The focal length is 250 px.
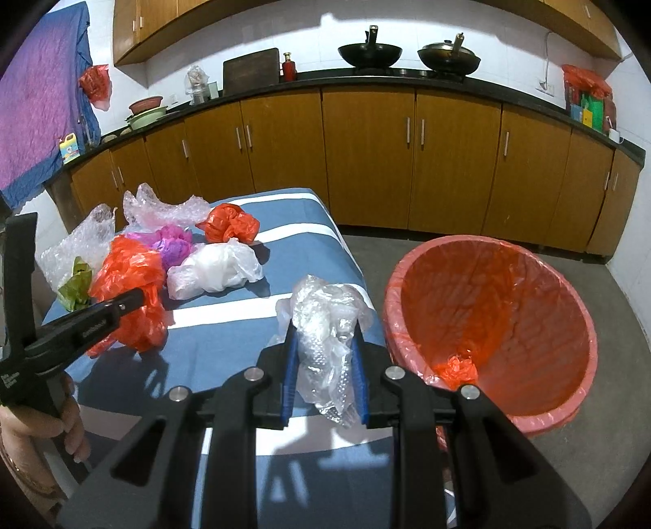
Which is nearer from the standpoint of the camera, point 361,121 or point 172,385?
point 172,385

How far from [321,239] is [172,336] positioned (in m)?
0.217

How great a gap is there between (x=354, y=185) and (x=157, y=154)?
47.38 inches

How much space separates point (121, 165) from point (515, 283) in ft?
5.667

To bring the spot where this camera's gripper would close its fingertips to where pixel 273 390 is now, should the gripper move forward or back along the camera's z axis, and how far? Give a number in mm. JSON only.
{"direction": "back", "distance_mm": 59}

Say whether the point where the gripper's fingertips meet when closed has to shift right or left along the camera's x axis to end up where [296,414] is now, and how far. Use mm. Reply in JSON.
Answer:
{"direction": "left", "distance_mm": 21}

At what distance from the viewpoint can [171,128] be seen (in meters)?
1.050

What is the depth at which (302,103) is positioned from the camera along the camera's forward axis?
2.894ft

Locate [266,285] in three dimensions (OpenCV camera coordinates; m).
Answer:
(-0.062, 0.022, 0.266)

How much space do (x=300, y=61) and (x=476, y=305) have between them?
5.243 ft

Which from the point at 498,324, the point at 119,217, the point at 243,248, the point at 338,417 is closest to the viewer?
the point at 338,417

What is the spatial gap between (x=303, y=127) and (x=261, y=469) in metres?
1.101

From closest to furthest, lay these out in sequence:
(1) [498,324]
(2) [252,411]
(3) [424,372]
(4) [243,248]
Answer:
(2) [252,411], (3) [424,372], (4) [243,248], (1) [498,324]

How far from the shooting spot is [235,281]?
257 millimetres

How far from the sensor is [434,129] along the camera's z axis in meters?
0.819

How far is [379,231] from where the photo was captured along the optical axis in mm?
1270

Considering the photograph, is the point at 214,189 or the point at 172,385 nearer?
the point at 172,385

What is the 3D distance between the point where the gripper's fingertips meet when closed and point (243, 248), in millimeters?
152

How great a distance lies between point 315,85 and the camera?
82.0 centimetres

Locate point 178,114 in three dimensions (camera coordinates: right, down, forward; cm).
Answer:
(-78.4, -80.8, 99.0)

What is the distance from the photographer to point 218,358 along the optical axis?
0.195m

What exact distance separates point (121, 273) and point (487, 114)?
3.823 ft

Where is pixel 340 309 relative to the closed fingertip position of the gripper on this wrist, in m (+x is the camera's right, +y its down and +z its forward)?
(0.006, -0.016, -0.016)

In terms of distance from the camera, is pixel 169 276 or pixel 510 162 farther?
pixel 510 162

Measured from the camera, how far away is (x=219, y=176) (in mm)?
1188

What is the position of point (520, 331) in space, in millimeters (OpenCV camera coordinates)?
(309, 103, 294)

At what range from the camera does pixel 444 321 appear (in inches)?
14.97
